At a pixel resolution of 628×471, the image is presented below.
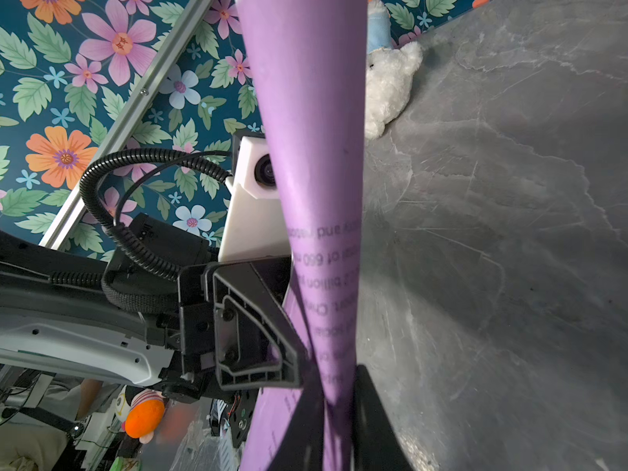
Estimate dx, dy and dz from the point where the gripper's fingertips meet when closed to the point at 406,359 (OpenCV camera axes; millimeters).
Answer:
(90, 70, 172)

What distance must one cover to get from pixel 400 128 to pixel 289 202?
454 mm

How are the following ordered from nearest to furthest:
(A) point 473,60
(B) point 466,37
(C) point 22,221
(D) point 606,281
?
(D) point 606,281
(A) point 473,60
(B) point 466,37
(C) point 22,221

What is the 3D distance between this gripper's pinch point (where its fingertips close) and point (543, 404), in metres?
0.182

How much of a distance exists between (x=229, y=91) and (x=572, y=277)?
71.6cm

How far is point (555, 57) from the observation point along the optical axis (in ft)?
0.907

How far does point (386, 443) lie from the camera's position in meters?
0.062

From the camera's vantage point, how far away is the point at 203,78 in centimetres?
62.6

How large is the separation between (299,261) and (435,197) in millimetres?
309

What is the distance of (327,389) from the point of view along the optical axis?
0.247 feet

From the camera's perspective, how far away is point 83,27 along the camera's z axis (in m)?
0.524

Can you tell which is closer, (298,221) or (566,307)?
(298,221)

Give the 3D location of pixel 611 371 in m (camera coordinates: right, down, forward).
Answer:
(0.188, 0.081, 0.156)

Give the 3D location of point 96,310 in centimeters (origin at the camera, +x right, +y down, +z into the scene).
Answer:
(-20.8, 6.7, 26.8)

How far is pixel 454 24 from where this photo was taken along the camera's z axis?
464 mm

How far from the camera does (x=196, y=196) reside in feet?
2.291

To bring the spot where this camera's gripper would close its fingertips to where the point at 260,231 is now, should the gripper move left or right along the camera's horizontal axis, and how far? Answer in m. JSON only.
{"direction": "left", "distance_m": 0.041}

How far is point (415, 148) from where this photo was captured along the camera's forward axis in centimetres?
39.8

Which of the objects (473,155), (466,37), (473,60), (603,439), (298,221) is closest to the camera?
(298,221)

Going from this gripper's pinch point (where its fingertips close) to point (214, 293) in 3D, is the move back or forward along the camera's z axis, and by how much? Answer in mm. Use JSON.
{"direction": "forward", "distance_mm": 57}

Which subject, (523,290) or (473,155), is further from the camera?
(473,155)

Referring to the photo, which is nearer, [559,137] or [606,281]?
[606,281]

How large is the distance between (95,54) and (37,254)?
1.593ft

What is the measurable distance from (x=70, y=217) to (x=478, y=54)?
2.664ft

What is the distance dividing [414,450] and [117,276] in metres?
0.278

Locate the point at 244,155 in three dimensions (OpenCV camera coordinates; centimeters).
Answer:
(-3.7, -4.1, 14.6)

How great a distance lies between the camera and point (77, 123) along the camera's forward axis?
1.844 ft
